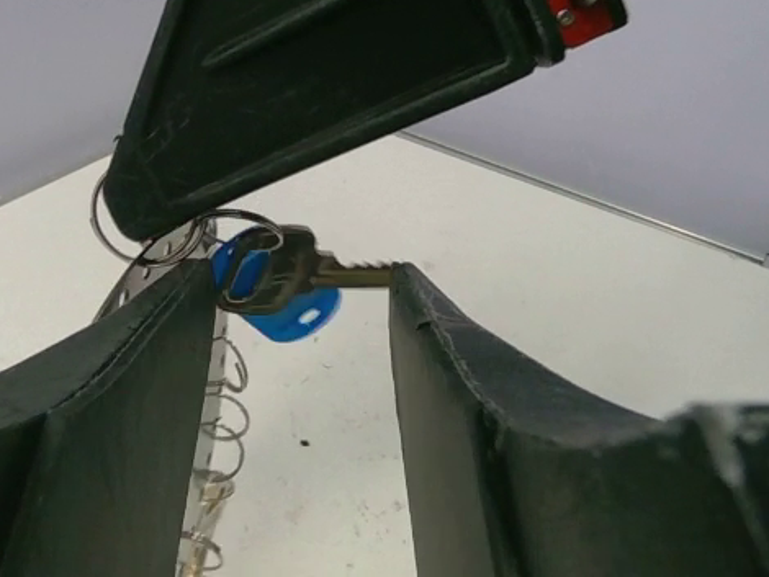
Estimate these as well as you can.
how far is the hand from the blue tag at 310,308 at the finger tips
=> The blue tag at 310,308 is 0.011 m away.
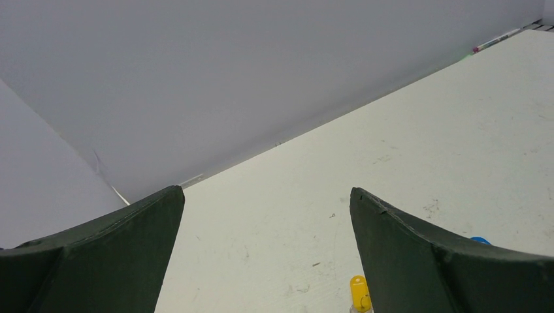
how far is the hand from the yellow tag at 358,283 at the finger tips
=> The yellow tag at 358,283 is 0.291 m away.
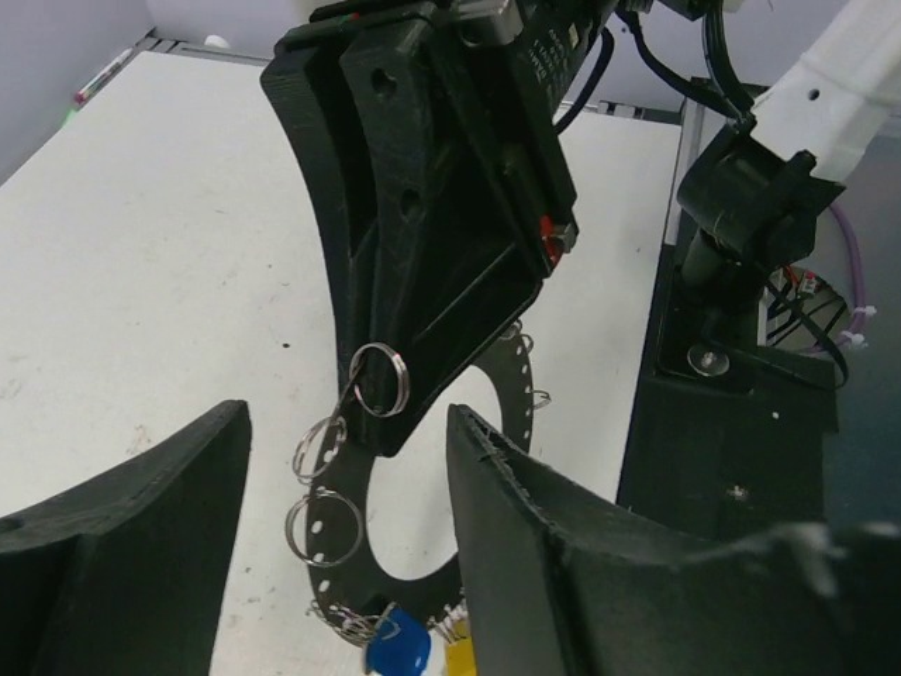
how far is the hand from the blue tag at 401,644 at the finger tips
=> The blue tag at 401,644 is 0.109 m away.
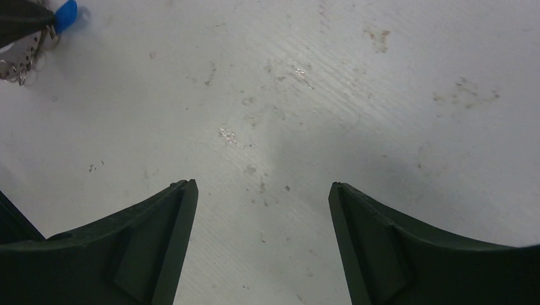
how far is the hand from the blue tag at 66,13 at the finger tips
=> The blue tag at 66,13 is 0.262 m away.
